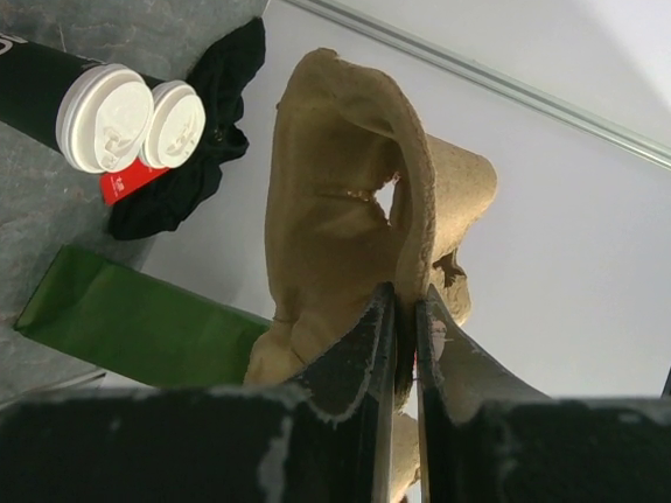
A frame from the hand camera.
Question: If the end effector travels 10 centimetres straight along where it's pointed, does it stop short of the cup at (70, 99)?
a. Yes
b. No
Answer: a

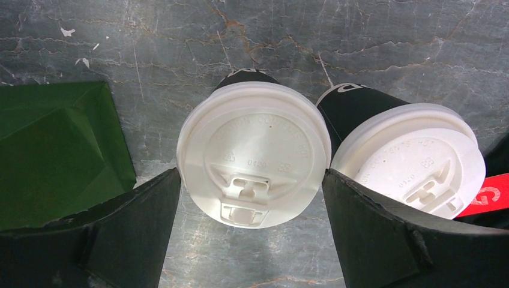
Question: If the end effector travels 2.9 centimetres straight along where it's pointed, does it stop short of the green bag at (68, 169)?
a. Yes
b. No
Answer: b

